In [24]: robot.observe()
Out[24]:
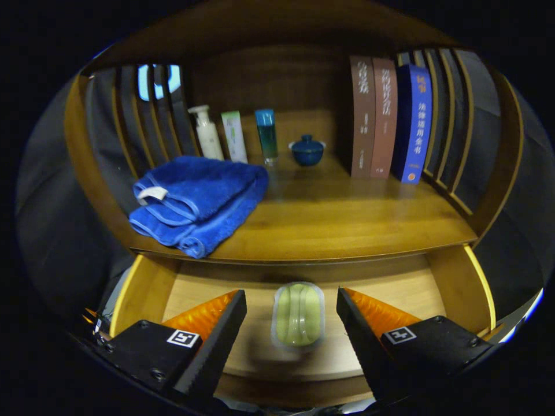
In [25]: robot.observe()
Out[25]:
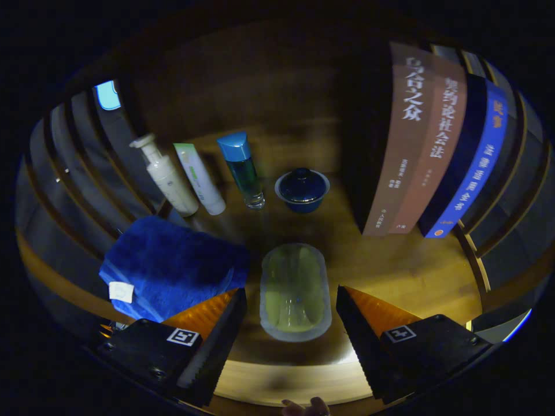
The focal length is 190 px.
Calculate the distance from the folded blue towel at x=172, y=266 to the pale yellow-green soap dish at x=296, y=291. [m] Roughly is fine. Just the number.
0.14
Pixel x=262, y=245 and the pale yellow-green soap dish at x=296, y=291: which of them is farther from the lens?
pixel x=262, y=245
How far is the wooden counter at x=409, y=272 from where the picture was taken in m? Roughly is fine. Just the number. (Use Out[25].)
0.18
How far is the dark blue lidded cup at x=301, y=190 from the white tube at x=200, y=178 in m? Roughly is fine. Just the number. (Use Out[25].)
0.14
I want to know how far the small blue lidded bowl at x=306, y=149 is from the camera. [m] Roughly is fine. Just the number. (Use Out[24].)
0.33
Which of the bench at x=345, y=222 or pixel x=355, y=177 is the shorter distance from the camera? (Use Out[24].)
bench at x=345, y=222
